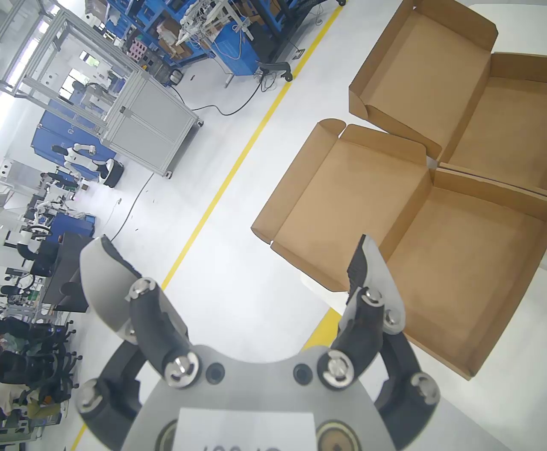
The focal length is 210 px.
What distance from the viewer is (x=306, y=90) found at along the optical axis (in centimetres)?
170.6

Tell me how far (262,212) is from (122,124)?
8.004ft

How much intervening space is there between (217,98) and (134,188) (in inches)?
78.81

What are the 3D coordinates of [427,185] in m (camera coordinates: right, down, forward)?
(0.357, -0.091, 0.415)

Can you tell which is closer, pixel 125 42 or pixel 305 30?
pixel 305 30

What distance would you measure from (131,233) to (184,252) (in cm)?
141.6

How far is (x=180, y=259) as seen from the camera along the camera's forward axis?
6.700ft

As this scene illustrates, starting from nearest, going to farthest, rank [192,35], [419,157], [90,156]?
[419,157]
[192,35]
[90,156]

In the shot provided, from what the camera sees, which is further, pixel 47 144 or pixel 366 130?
pixel 47 144

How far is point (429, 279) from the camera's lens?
0.388m

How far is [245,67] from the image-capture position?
2.220 meters

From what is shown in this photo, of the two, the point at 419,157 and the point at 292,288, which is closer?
the point at 419,157

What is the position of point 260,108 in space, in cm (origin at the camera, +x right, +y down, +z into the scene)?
(1.4, -121.6, 203.5)

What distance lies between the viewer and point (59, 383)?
7.595 ft

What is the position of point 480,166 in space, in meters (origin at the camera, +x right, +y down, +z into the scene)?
(0.466, -0.132, 0.395)

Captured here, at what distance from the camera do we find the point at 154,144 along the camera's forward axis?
7.945 feet

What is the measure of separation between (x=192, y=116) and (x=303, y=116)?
1.661 metres

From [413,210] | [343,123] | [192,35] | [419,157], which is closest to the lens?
[419,157]

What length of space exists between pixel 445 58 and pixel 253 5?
2.209 meters

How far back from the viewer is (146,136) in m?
2.331

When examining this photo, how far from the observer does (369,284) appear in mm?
86

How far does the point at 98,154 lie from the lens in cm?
411.7

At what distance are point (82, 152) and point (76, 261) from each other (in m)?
2.644
